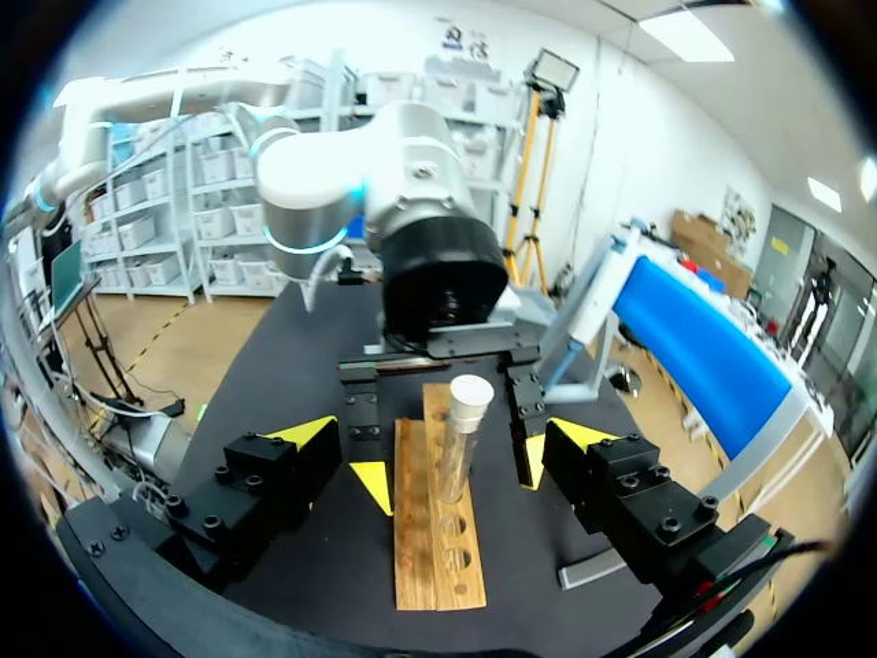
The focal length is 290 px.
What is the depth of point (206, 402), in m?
1.098
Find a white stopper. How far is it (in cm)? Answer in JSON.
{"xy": [470, 390], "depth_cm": 15.1}
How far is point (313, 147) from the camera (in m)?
0.214
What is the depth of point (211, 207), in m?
1.852
